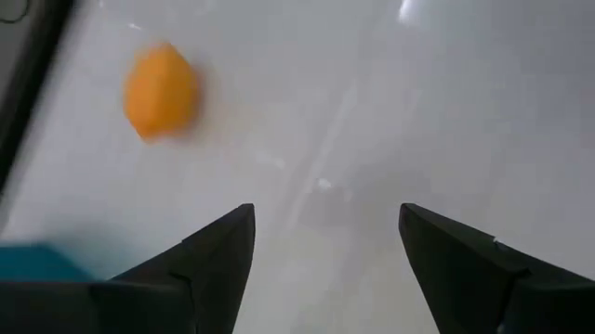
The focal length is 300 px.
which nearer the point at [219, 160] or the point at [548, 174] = point at [548, 174]
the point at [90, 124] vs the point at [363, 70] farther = point at [90, 124]
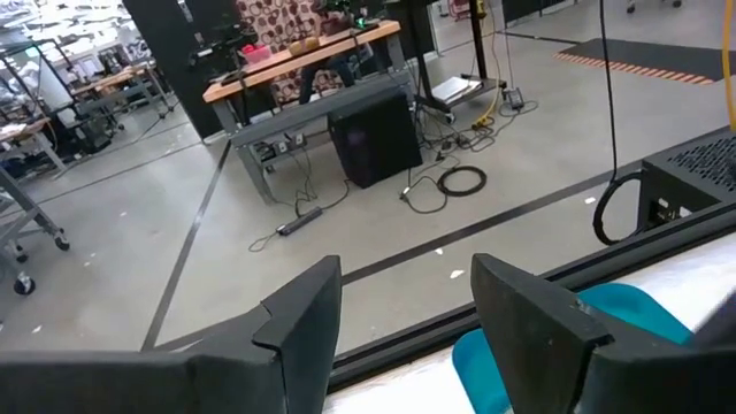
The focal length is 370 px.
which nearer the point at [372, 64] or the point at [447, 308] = point at [447, 308]
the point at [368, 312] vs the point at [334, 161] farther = point at [334, 161]
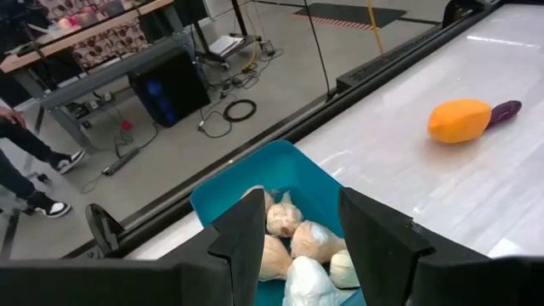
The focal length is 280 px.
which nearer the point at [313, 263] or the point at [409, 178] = point at [313, 263]
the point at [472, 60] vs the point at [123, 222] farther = point at [123, 222]
